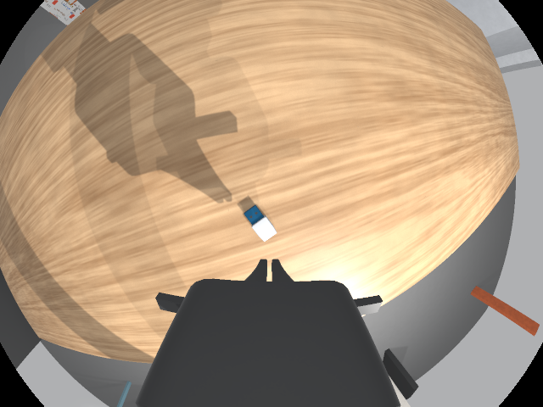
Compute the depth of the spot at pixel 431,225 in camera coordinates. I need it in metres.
0.193 m
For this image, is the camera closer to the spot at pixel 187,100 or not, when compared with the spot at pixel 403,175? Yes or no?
Yes
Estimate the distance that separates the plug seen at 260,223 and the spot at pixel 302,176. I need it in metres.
0.054 m
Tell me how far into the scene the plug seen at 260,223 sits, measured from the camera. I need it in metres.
0.153 m
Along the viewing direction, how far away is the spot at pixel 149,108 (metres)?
0.133 m
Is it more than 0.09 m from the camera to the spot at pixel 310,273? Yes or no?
Yes
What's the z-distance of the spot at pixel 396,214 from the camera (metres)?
0.181 m
